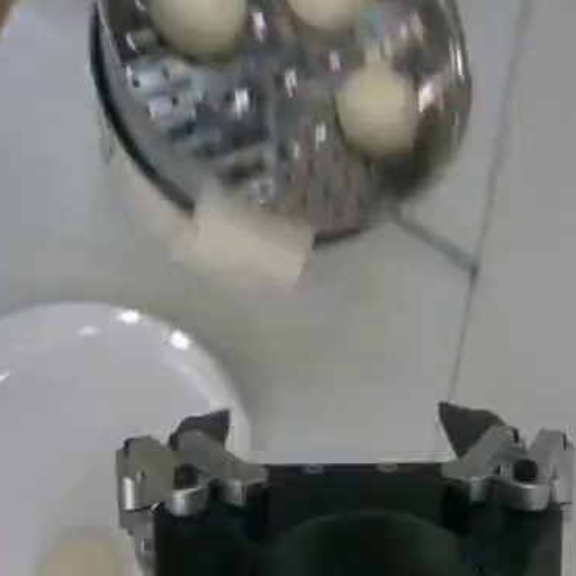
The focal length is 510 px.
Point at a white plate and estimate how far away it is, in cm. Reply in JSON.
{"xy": [71, 376], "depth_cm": 46.2}
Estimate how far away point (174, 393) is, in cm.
49.4
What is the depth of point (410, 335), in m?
0.627
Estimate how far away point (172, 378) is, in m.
0.493
